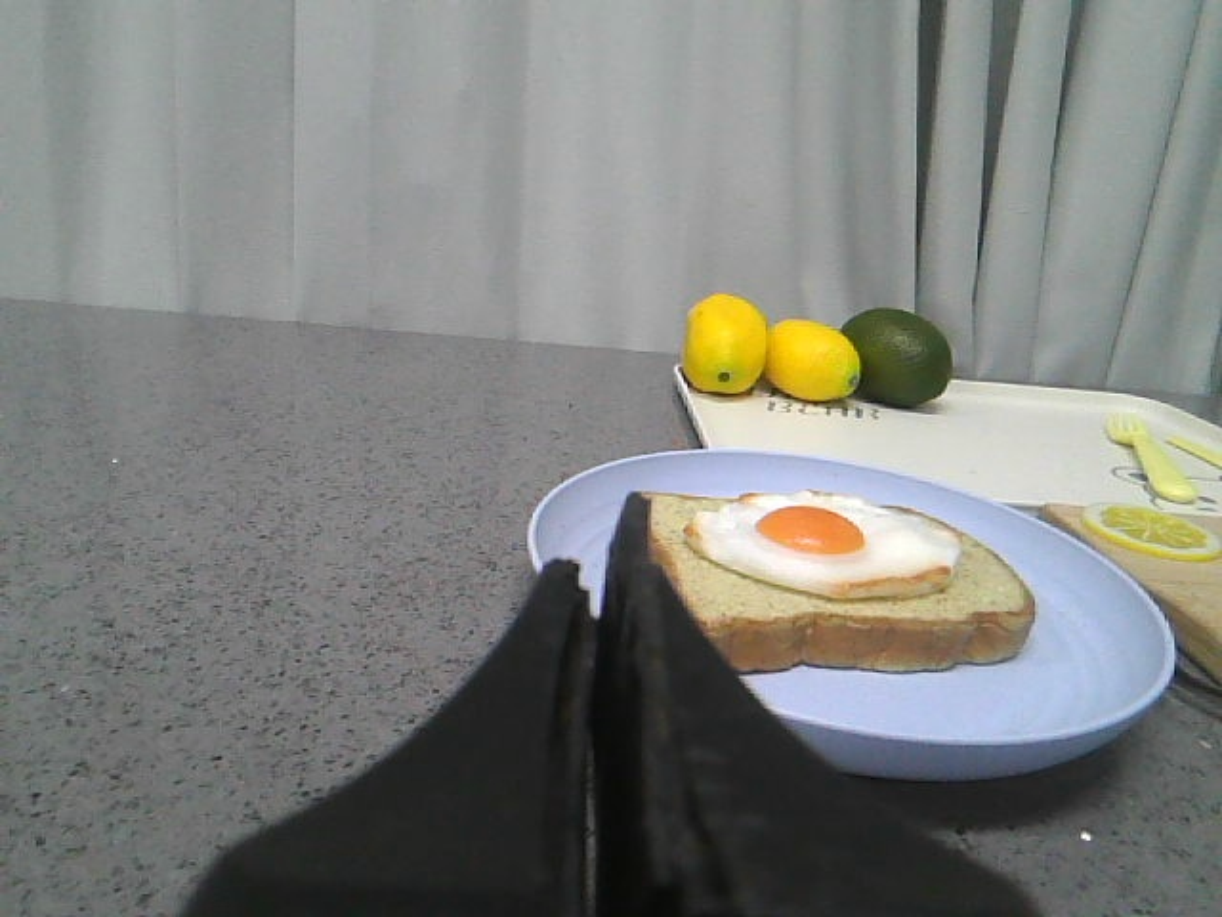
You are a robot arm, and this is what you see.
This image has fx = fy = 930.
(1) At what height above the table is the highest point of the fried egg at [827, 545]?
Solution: 4.0 centimeters.
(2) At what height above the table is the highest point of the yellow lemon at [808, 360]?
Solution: 5.1 centimeters.
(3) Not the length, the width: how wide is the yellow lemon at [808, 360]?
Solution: 6.3 centimeters.
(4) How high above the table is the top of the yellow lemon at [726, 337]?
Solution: 6.1 centimeters.
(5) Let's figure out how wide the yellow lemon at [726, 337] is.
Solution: 5.6 centimeters.
